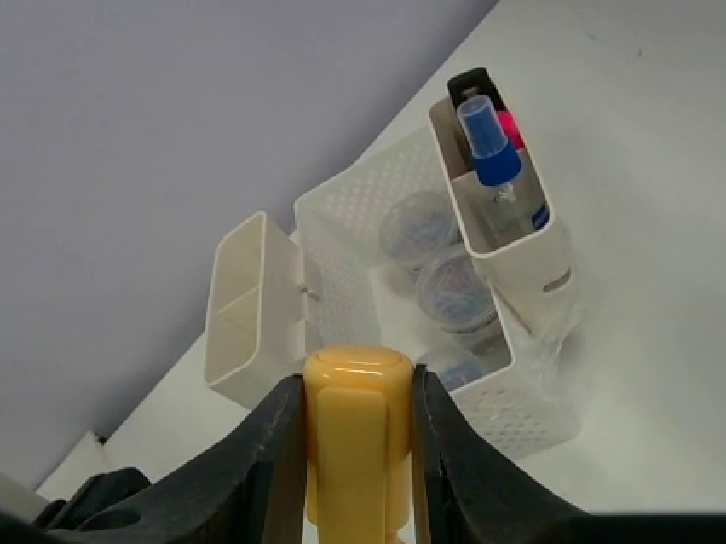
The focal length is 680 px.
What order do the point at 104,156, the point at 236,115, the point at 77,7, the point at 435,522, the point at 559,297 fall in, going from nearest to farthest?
1. the point at 435,522
2. the point at 559,297
3. the point at 77,7
4. the point at 104,156
5. the point at 236,115

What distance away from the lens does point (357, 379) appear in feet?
0.443

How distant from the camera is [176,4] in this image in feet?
1.739

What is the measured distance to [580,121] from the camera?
1.690 feet

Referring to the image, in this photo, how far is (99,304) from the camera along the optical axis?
0.610 metres

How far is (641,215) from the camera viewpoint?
0.441m

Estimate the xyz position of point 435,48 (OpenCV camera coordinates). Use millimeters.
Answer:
(71, -217, 664)

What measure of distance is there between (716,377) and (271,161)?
420mm

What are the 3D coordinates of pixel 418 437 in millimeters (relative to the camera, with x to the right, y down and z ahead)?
(10, 29, 116)

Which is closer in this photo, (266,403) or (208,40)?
(266,403)

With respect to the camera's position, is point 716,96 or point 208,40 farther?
point 208,40

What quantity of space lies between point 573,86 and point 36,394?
0.541m

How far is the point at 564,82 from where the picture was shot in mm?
546

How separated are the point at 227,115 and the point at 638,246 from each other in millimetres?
355

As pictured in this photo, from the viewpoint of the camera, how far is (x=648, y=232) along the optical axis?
1.413 ft

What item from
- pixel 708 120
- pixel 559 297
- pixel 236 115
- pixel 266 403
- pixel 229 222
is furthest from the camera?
pixel 229 222

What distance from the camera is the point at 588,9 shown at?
57.7cm

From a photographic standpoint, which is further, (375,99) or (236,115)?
(375,99)

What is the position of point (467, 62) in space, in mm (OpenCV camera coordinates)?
(97, -194, 629)

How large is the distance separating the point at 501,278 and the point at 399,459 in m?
0.201

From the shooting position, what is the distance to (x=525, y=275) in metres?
0.328

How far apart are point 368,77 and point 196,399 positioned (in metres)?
0.336

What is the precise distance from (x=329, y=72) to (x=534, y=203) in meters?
0.336
